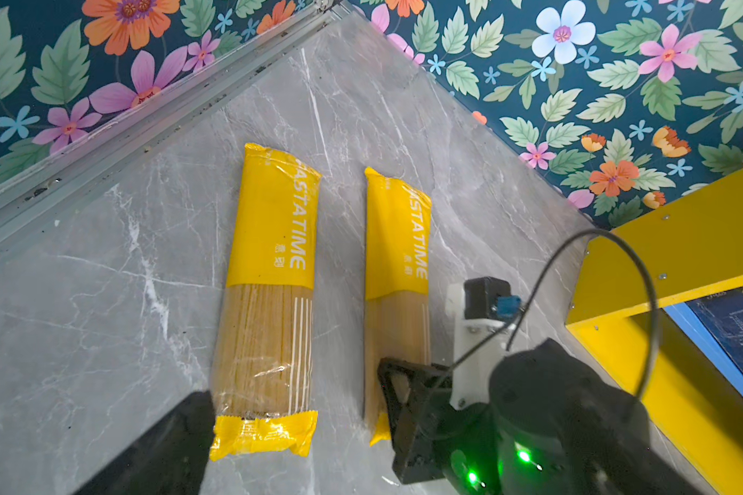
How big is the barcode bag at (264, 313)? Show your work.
Physical size ~ 26.1 cm
Edge pixels: (263, 451), (267, 149)
Size in the image = sqrt((267 - 263)**2 + (451 - 149)**2) = 302 px
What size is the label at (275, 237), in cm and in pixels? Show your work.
Physical size ~ 13.9 cm
Edge pixels: (269, 284), (288, 154)
Size in the image = sqrt((288 - 269)**2 + (284 - 154)**2) = 131 px
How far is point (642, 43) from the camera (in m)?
0.527
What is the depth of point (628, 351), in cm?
55.8
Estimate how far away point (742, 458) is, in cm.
57.4
